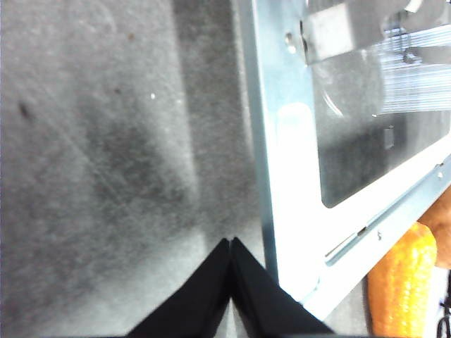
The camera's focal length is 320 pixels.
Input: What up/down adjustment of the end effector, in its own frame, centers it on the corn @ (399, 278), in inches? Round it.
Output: You'd move 4 in down.
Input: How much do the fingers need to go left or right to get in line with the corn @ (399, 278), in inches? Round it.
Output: For the corn @ (399, 278): 5 in right.
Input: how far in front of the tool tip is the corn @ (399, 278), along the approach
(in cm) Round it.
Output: The corn @ (399, 278) is 9 cm ahead.
